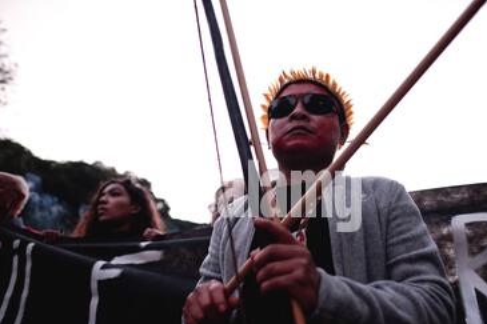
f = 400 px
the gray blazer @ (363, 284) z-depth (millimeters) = 864
